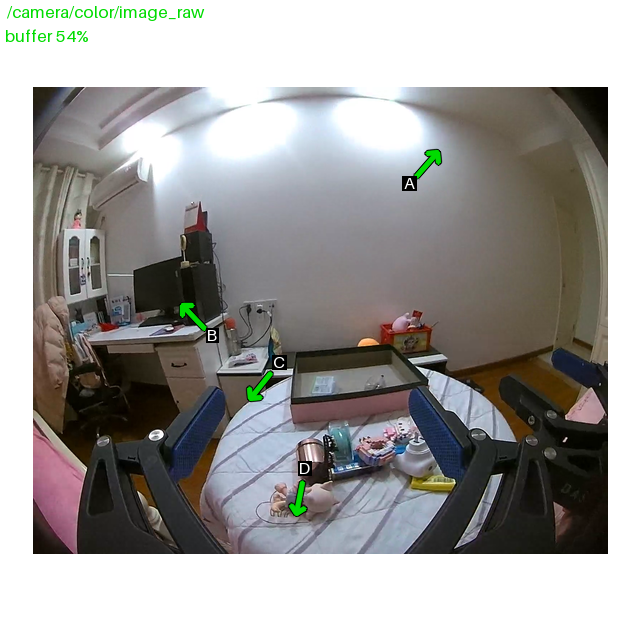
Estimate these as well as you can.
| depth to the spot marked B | 1166 millimeters. |
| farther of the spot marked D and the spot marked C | The spot marked C. |
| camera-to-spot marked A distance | 1210 millimeters. |
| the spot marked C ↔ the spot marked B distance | 705 millimeters. |
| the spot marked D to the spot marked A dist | 2208 millimeters. |
